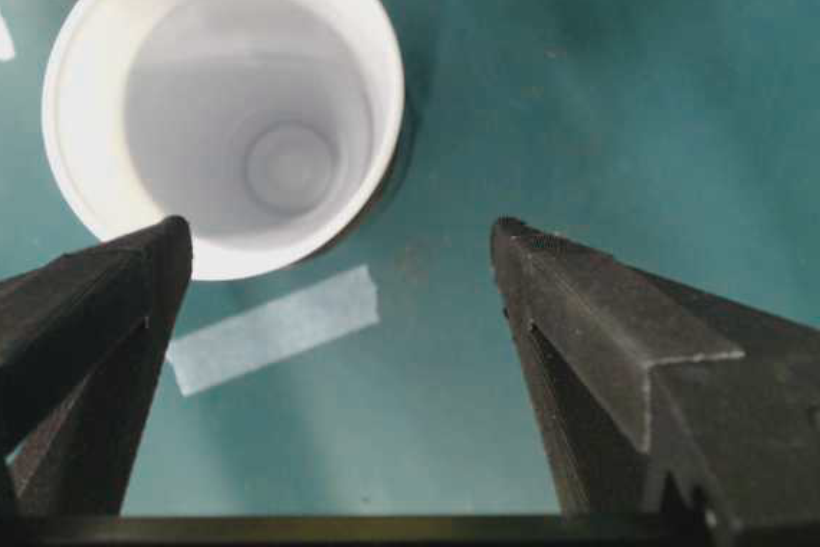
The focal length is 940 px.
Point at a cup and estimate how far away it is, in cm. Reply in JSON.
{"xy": [223, 102], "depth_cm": 25.7}
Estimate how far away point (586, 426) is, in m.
0.123
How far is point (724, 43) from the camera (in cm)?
26.7
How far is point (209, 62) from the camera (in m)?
0.243
